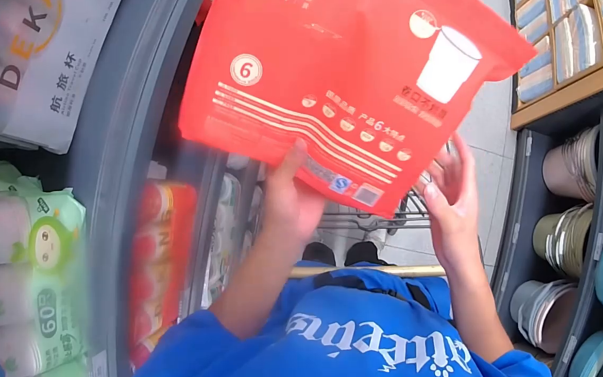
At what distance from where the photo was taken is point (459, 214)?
34.2 cm

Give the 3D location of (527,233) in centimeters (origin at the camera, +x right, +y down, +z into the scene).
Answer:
(120.7, 24.7, 144.8)

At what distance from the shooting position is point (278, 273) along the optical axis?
1.339 feet

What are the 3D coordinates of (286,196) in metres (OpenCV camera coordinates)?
(-0.017, 0.009, 0.373)

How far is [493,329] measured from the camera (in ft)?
1.18

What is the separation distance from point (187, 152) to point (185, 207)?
12.1 centimetres

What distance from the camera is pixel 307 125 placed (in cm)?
33.2

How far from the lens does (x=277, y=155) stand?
35.8 centimetres

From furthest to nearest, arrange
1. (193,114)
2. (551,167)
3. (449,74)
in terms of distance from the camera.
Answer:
(551,167), (193,114), (449,74)

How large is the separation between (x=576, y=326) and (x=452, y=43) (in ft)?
4.28

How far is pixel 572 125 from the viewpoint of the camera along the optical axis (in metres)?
1.14

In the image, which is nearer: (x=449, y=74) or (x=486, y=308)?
(x=449, y=74)

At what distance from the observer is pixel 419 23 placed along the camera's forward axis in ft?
0.85

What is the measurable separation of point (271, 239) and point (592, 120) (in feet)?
4.83

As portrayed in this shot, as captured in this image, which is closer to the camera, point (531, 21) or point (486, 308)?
point (486, 308)

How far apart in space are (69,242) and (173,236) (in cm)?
25.0

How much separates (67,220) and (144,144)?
0.440ft

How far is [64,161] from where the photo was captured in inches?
14.35

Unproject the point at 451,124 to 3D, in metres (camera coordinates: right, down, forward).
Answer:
(0.157, -0.068, 0.314)

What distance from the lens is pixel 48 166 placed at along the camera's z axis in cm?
36.6

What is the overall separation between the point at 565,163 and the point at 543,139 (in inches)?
10.56

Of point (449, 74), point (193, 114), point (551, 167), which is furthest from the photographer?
point (551, 167)
